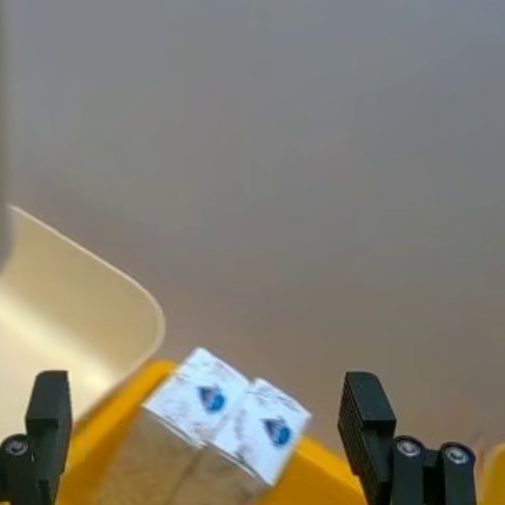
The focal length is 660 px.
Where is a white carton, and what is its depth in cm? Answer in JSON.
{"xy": [191, 404], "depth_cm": 32.7}
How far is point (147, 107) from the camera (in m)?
0.42
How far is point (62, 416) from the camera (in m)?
0.16
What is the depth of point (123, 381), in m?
0.36
